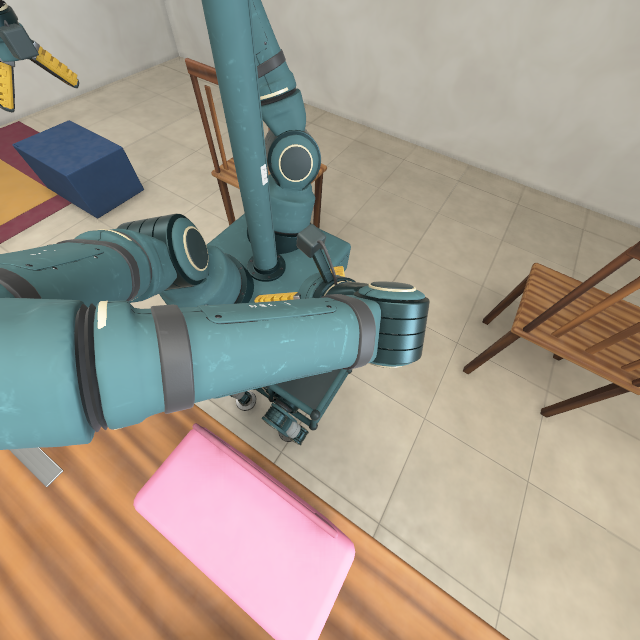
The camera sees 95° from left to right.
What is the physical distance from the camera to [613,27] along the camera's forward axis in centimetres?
169.2

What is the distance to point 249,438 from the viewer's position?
4.415ft

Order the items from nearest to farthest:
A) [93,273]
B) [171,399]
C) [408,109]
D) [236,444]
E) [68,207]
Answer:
1. [171,399]
2. [93,273]
3. [236,444]
4. [68,207]
5. [408,109]

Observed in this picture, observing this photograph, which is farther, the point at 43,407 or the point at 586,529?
the point at 586,529

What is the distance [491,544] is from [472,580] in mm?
156

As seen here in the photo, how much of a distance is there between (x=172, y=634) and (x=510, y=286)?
2180 millimetres

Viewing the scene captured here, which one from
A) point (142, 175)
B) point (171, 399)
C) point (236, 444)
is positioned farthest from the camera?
point (142, 175)

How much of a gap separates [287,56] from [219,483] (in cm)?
367.6

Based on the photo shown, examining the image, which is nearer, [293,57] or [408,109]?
[408,109]

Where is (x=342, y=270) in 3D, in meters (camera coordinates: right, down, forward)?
(0.033, -0.073, 0.429)

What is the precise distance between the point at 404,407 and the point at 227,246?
116.2 cm

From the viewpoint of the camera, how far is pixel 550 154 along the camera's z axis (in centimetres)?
225.1

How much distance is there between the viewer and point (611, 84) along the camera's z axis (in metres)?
1.845

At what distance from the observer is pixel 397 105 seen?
8.458 feet

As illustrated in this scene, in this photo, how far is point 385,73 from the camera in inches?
96.70

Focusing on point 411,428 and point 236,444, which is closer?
point 236,444

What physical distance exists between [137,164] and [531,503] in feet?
10.901

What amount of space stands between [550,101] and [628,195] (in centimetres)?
92.1

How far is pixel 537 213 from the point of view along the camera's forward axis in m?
2.302

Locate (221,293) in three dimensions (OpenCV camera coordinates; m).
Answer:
(-0.185, -0.050, 0.549)

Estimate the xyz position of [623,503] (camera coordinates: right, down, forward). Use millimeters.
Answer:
(1343, 812, 1292)

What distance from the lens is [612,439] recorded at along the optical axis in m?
1.433

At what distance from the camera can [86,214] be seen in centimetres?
202.7
